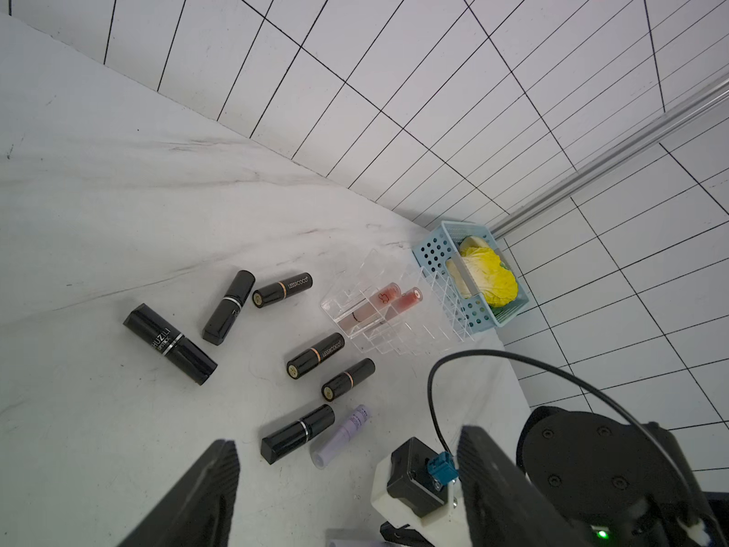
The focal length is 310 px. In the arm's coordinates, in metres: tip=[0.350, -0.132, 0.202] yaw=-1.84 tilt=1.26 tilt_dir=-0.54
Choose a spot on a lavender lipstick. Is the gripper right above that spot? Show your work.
Lavender lipstick: pixel (342, 436)
Spot straight below the gripper: (153, 502)
Error right in the picture ~ 0.158 m
Error up in the picture ~ 0.060 m
Picture right, in the arm's axes = (cos(yaw), sin(yaw)) = (cos(-1.84), sin(-1.84)) = (-0.266, -0.964)
Picture up, in the arm's axes = (-sin(yaw), cos(yaw)) = (0.964, -0.266)
Move = error right * picture right + error up * picture up = 0.158 * (-0.266, -0.964) + 0.060 * (0.964, -0.266) = (0.016, -0.168) m
Goal = tip + move = (0.350, -0.132) + (0.016, -0.168) = (0.366, -0.300) m
Distance to move = sqrt(0.016**2 + (-0.168)**2) = 0.169 m
Lined up (within 0.02 m)? 0.169 >= 0.02, so no
